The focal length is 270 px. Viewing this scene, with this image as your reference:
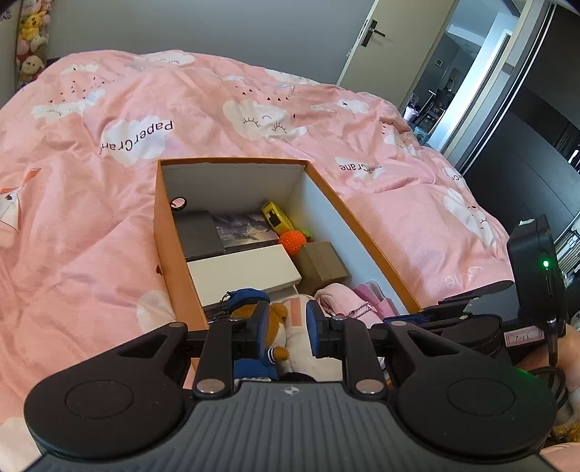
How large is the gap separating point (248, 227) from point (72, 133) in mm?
372

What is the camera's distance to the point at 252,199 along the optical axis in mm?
367

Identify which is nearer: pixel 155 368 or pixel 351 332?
pixel 155 368

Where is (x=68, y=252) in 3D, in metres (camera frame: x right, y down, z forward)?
(-0.271, 0.013, 0.246)

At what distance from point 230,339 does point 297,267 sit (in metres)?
0.260

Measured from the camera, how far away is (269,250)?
34.4cm

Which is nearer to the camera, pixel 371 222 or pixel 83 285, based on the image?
pixel 83 285

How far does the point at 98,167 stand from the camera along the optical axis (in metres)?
0.327

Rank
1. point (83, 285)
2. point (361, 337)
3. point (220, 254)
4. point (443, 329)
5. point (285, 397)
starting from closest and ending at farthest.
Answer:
point (285, 397), point (361, 337), point (443, 329), point (83, 285), point (220, 254)

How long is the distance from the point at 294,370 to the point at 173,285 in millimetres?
140

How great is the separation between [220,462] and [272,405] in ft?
0.065

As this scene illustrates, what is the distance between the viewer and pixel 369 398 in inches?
2.18

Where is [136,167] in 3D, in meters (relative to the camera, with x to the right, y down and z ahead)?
(-0.251, -0.123, 0.376)

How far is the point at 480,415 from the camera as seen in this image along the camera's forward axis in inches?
1.57

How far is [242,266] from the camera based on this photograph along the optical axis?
0.316 meters

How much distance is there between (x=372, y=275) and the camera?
0.280m

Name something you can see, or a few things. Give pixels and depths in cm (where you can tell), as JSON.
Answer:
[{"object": "rumpled bedcover", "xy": [90, 236], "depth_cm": 27.2}, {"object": "door", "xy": [366, 39]}]

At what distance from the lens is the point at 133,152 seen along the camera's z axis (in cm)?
38.8
